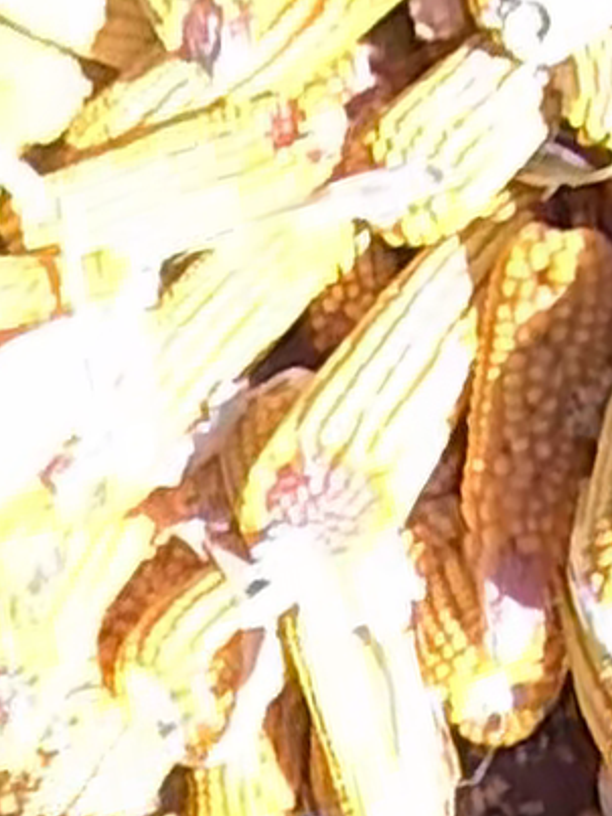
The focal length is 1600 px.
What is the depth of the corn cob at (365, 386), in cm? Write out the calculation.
Edge pixels: (480, 226), (283, 522)
Physical size ≈ 13.5 cm
Apparent size = √((480 - 283)² + (522 - 226)²) = 356 px
Distance = focal length × physical size / apparent size = 1600 × 13.5 / 356 = 60.7 cm
